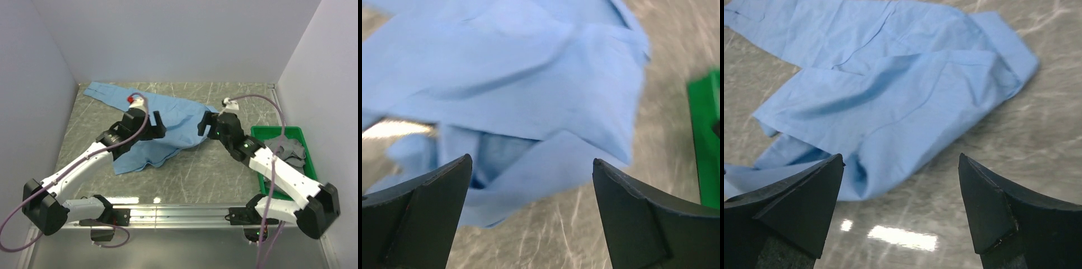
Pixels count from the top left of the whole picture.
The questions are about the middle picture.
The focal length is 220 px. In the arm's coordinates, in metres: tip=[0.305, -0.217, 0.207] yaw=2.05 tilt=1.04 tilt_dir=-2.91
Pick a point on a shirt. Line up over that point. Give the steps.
Shirt: pixel (530, 84)
Spot straight below the gripper: (491, 160)
Error right in the image ≈ 0.054 m
Error up in the image ≈ 0.113 m
Image right, in the arm's axes = (cos(yaw), sin(yaw)) = (cos(2.05), sin(2.05)) = (-0.461, 0.887)
Image up, in the arm's axes = (-sin(yaw), cos(yaw)) = (-0.887, -0.461)
Move = error right × image right + error up × image up = 0.054 × (-0.461, 0.887) + 0.113 × (-0.887, -0.461) = (-0.125, -0.004) m
Target = tip + move = (0.305, -0.217) + (-0.125, -0.004) = (0.180, -0.221) m
Distance to move = √((-0.125)² + (-0.004)²) = 0.125 m
Lined up already (within 0.02 m)? 0.125 ≥ 0.02, so no
